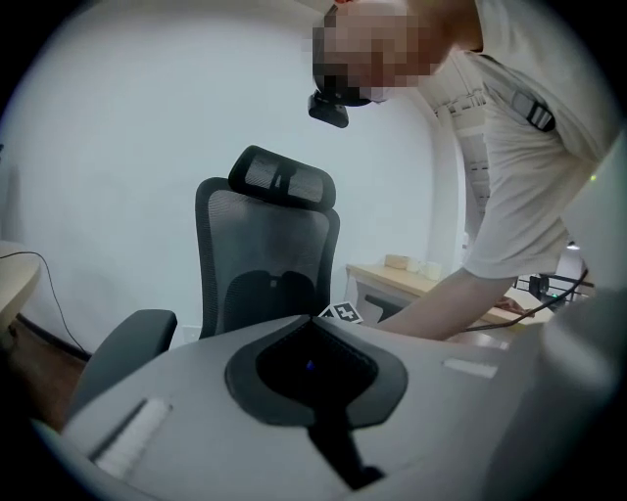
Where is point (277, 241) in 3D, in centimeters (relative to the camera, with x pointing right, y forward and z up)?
(-10.9, 43.5, 2.5)

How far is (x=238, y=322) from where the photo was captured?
1.169 feet

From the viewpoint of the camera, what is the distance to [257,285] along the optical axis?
0.396 metres

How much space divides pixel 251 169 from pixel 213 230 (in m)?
0.190

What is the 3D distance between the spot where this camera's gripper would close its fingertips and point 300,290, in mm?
368

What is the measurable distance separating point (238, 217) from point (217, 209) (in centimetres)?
5.9

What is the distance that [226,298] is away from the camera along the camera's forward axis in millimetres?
347

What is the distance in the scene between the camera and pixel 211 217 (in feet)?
1.111

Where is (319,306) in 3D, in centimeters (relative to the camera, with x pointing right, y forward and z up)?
(2.0, 50.1, -20.2)

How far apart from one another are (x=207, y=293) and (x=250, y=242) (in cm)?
17.8

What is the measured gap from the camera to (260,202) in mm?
402

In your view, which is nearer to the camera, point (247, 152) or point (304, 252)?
point (247, 152)

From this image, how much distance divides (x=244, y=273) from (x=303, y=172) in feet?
1.120

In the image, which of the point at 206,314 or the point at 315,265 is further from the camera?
the point at 315,265

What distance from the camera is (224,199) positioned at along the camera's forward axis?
349 mm

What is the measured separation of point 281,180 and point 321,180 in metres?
0.125

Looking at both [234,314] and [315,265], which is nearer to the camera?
[234,314]

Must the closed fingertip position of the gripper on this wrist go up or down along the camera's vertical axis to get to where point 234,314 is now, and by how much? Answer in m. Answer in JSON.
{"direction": "down", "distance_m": 0.123}

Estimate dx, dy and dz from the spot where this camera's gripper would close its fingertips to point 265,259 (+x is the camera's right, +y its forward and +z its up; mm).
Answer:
(-150, 304, 24)

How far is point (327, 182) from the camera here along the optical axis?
0.446m

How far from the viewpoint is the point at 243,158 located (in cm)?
31.7

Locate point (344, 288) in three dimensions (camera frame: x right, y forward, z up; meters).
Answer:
(0.154, 0.730, -0.197)

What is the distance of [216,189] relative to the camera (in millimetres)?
332

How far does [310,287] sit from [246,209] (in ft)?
1.023
